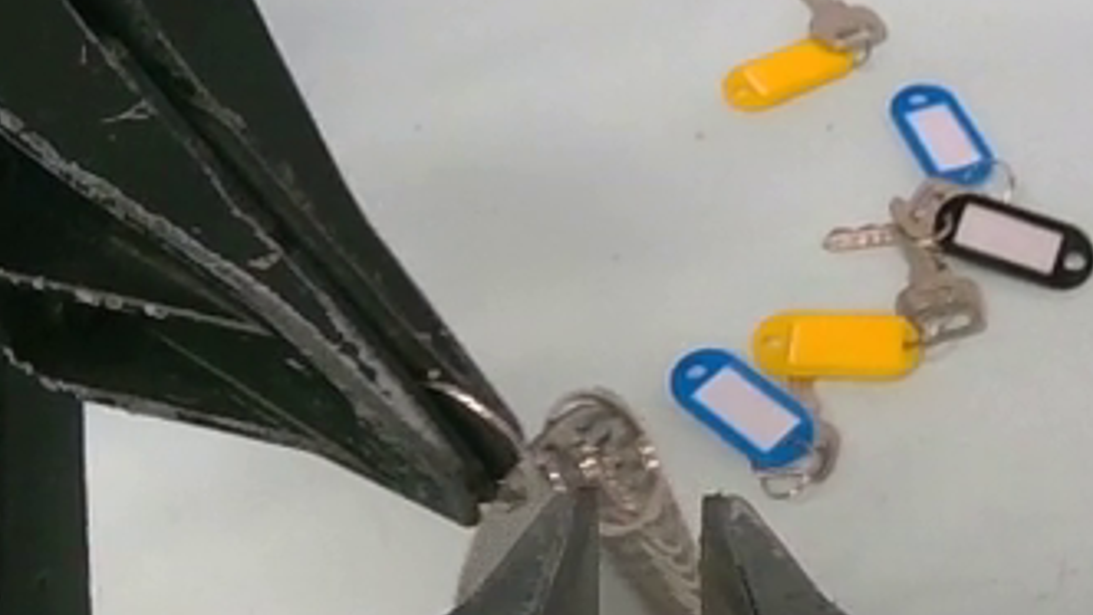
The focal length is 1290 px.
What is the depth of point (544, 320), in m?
0.399
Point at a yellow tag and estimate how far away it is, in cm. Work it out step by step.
Position in the image: (798, 70)
Opposite edges: (726, 98), (842, 52)
Apparent span = √((842 - 726)² + (98 - 52)²) = 125 px
Real span ≈ 4.3 cm
Distance = focal length × real span / apparent span = 1290 × 4.3 / 125 = 44.4 cm
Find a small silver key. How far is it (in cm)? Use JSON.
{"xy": [844, 24], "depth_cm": 44.8}
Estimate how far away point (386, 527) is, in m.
0.365
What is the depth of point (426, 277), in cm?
41.4
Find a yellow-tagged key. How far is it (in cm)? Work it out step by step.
Position in the image: (798, 343)
Opposite edges: (755, 346), (920, 346)
Apparent span = 920 - 755 = 165 px
Real span ≈ 4.7 cm
Distance = focal length × real span / apparent span = 1290 × 4.7 / 165 = 36.7 cm
